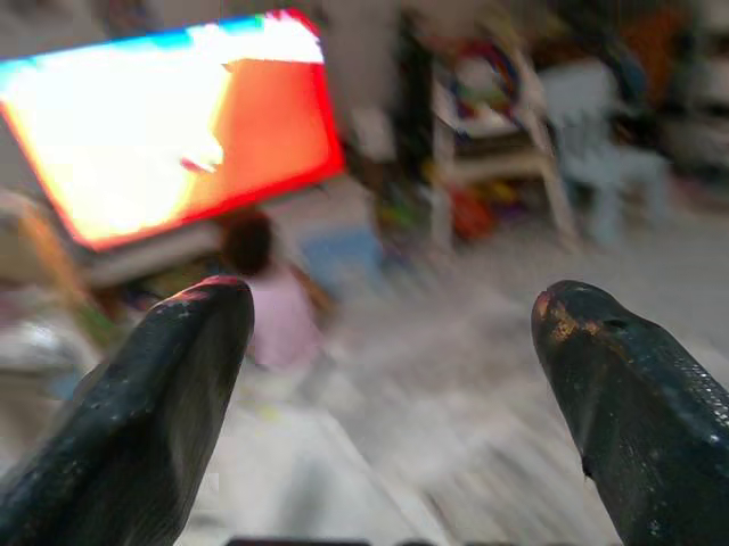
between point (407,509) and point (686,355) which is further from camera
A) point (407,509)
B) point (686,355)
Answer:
A) point (407,509)
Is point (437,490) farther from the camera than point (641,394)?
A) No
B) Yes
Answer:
B) Yes
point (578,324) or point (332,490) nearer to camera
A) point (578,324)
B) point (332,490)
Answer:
A) point (578,324)
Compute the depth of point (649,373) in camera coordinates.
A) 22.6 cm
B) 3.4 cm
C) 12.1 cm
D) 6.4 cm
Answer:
D) 6.4 cm
